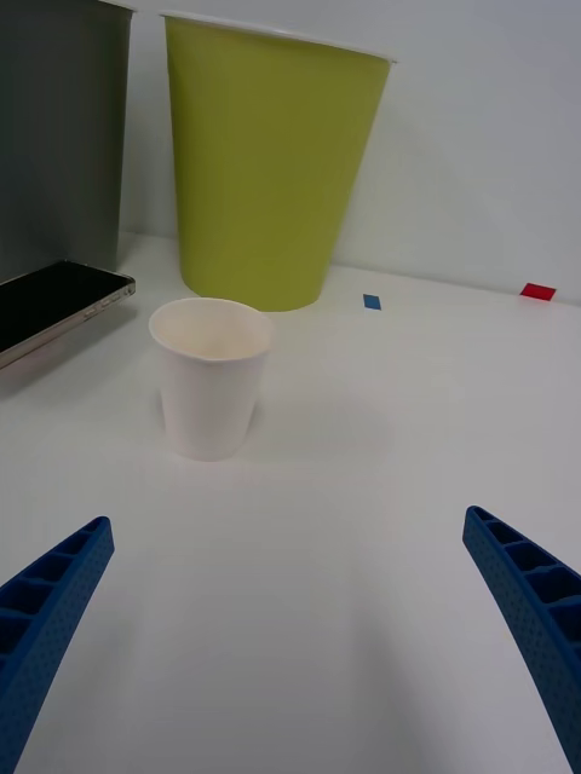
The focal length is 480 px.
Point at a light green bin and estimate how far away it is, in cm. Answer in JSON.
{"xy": [271, 169], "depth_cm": 39.3}
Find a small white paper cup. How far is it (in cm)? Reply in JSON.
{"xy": [208, 375], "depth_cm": 25.1}
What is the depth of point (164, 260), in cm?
55.0
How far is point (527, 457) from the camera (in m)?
0.353
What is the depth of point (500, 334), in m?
0.528
